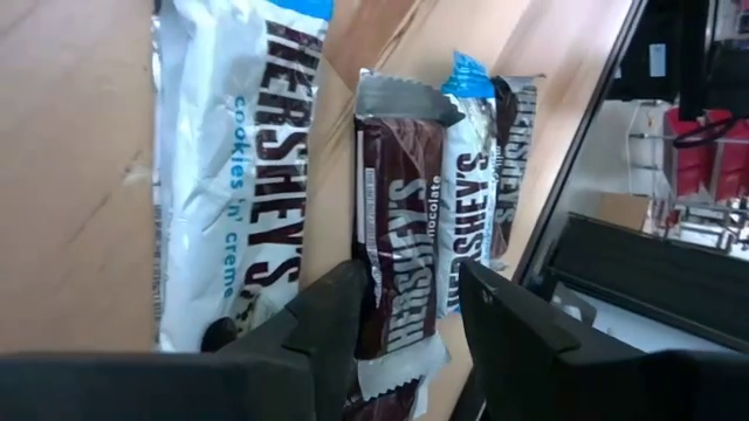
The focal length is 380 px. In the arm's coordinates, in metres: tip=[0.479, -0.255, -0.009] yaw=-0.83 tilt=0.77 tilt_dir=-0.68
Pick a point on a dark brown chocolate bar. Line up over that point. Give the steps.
Dark brown chocolate bar: at (398, 247)
Spot straight below the gripper: (398, 274)
Error right in the image ~ 0.000 m
Error up in the image ~ 0.008 m
Image right, in the arm's axes = (cos(yaw), sin(yaw)) = (cos(-0.83), sin(-0.83)) = (0.675, -0.738)
Image up, in the arm's axes = (-sin(yaw), cos(yaw)) = (0.738, 0.675)
Move = error right * image right + error up * image up = 0.000 * (0.675, -0.738) + 0.008 * (0.738, 0.675) = (0.006, 0.005) m
New position = tip + move = (0.479, -0.255) + (0.006, 0.005) = (0.485, -0.250) m
Distance to move = sqrt(0.006**2 + 0.005**2) = 0.008 m
Lined up before the move (within 0.02 m)? 0.008 < 0.02, so yes
